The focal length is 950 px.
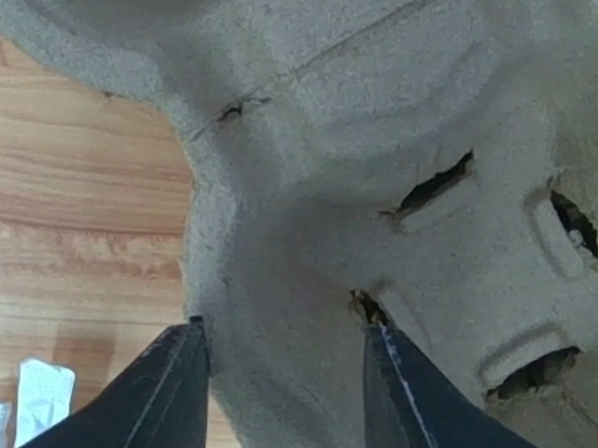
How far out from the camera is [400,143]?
0.16 m

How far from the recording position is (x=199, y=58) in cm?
15.2

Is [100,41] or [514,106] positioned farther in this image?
[514,106]

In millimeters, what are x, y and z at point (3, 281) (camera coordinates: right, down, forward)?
(-76, 15, 244)

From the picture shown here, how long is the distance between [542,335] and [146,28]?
3.84 inches

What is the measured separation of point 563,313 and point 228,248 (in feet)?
0.24

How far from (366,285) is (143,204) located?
7.7 cm

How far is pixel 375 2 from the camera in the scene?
0.15 metres

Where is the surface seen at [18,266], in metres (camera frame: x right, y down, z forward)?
(-0.072, 0.011, 0.243)

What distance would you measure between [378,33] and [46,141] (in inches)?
4.51

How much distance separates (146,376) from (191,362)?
0.041ft

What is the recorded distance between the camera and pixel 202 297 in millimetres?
155

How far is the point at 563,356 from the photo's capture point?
19.1 centimetres

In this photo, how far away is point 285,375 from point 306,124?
42 mm

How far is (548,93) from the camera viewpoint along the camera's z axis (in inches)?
6.87

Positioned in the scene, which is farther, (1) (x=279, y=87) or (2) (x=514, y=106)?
(2) (x=514, y=106)

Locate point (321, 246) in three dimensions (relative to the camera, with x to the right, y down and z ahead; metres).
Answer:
(0.004, 0.004, 0.181)

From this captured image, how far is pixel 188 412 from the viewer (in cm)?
11.5

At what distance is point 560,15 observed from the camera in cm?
15.7

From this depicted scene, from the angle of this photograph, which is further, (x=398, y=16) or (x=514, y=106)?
(x=514, y=106)

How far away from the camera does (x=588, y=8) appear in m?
0.15
